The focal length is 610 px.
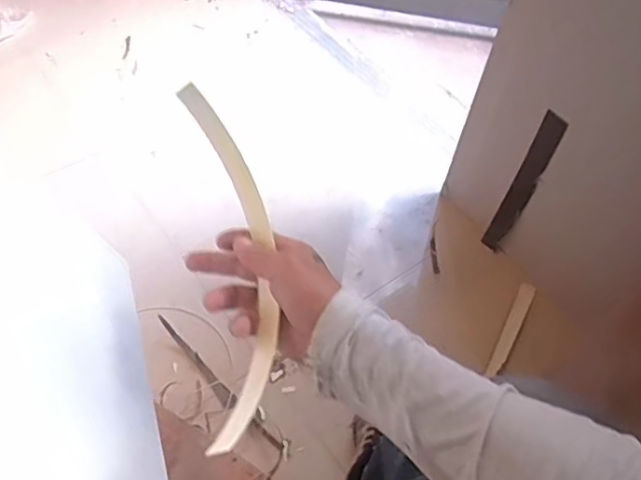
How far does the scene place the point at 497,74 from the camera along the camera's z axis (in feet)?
3.414

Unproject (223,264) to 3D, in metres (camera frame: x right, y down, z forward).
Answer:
(-0.082, 0.021, 0.521)

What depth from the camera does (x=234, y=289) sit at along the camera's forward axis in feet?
1.626

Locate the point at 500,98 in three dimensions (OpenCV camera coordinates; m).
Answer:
(0.309, -0.244, 1.054)

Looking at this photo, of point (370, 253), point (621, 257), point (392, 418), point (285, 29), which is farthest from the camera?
point (285, 29)

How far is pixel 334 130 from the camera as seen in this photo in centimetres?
137.5

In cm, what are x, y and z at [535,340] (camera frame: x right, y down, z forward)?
(38.4, 18.1, 109.9)

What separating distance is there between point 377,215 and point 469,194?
19.1 centimetres

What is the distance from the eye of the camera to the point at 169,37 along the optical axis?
60.34 inches

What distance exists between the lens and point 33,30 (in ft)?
4.979

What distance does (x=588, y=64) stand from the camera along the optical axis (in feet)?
2.802

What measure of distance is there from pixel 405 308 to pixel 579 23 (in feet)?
1.879

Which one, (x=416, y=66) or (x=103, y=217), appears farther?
(x=416, y=66)

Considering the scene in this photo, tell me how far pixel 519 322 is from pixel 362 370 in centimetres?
76.0

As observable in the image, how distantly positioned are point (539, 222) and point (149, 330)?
682 mm

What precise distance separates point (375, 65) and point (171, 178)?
0.637 metres

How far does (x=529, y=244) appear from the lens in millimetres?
1099

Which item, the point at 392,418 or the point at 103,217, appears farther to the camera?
the point at 103,217

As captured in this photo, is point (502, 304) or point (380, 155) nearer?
point (502, 304)

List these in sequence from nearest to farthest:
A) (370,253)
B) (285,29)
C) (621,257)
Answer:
1. (621,257)
2. (370,253)
3. (285,29)

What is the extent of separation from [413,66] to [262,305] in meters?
1.229

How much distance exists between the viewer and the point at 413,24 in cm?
172.5

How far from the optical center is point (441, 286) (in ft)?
3.834
